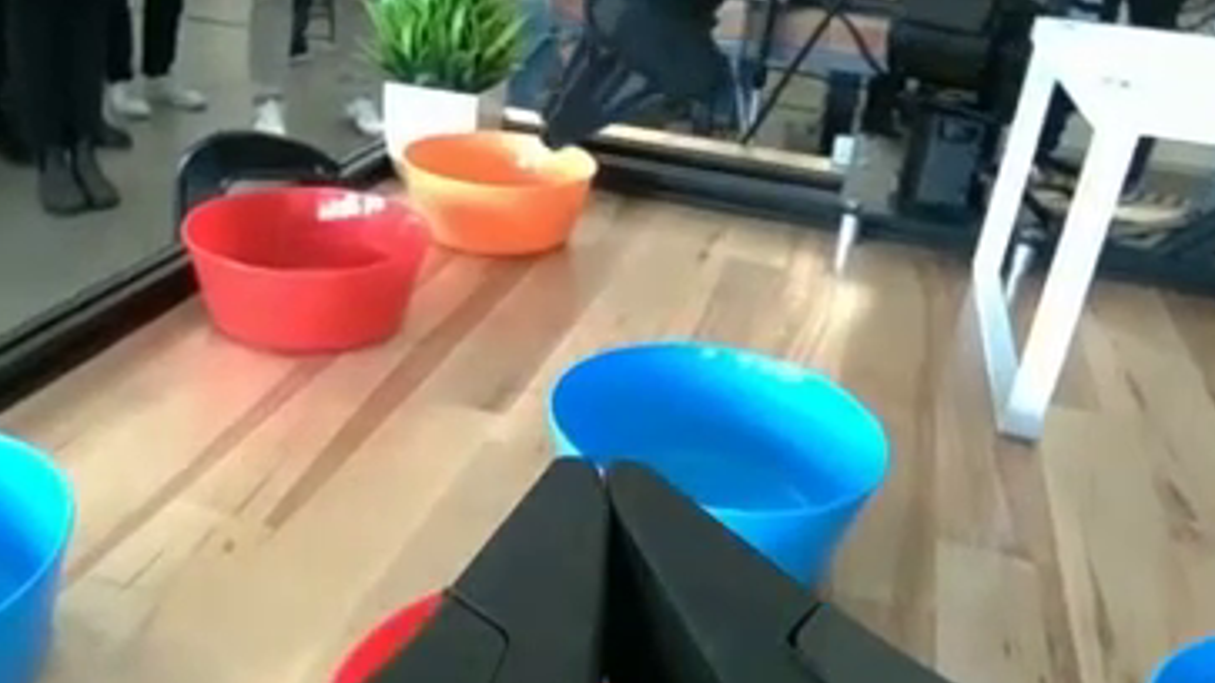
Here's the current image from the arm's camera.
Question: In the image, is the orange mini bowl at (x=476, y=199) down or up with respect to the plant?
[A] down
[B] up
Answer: A

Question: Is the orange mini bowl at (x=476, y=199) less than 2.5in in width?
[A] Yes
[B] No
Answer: B

